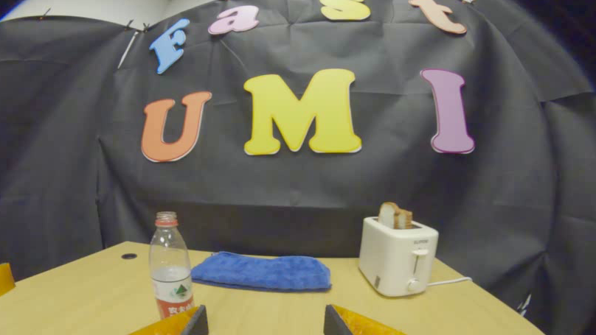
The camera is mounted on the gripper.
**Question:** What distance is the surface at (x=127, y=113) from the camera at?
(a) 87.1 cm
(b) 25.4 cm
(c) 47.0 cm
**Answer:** (a) 87.1 cm

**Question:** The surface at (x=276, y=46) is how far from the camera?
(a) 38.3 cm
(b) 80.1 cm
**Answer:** (b) 80.1 cm

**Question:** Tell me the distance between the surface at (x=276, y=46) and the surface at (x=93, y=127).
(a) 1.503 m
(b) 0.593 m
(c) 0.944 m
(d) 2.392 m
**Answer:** (c) 0.944 m

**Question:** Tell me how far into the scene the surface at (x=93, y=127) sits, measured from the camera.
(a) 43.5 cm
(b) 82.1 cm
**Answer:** (b) 82.1 cm

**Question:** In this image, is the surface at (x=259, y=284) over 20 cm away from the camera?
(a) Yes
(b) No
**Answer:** (a) Yes

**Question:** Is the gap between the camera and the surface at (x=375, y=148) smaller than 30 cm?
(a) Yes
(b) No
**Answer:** (b) No

